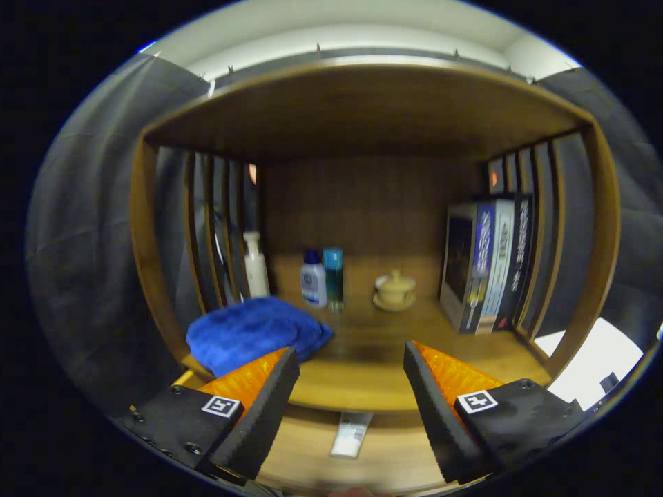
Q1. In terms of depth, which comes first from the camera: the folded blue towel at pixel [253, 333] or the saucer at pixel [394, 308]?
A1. the folded blue towel

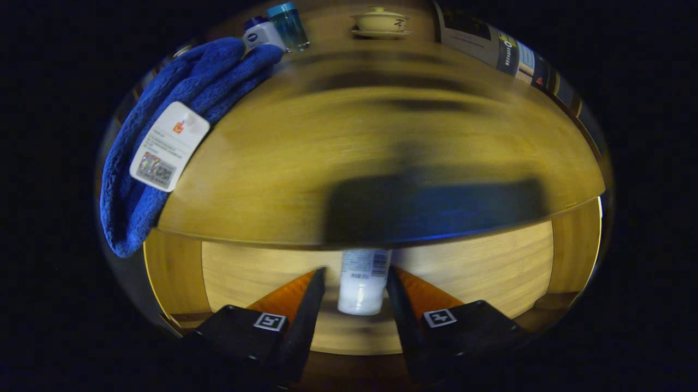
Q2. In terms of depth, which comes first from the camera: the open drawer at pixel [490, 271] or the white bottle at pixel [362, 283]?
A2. the white bottle

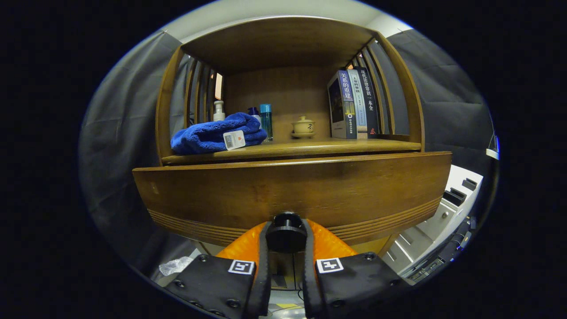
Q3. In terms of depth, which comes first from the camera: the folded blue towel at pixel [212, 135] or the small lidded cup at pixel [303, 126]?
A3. the folded blue towel

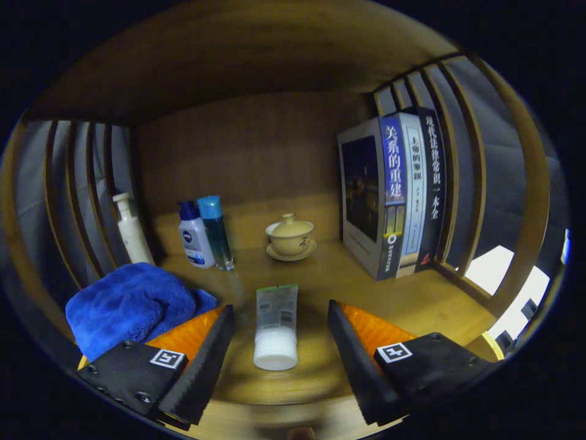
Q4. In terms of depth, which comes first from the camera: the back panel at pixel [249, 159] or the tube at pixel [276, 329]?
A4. the tube

